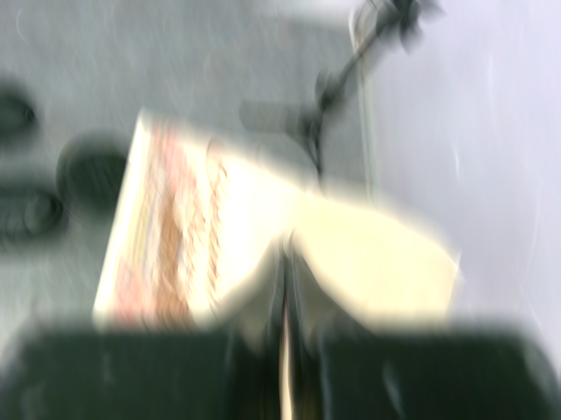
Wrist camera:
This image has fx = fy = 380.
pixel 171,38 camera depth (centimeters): 62
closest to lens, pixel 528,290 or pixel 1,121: pixel 528,290
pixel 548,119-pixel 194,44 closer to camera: pixel 548,119
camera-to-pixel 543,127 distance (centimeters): 38
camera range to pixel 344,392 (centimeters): 3
